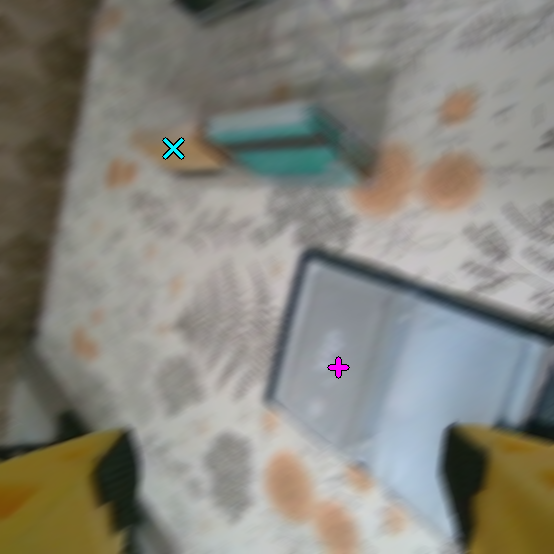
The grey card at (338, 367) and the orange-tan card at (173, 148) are 0.191 m apart.
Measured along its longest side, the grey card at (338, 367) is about 0.095 m.
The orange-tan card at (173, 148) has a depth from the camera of 0.318 m.
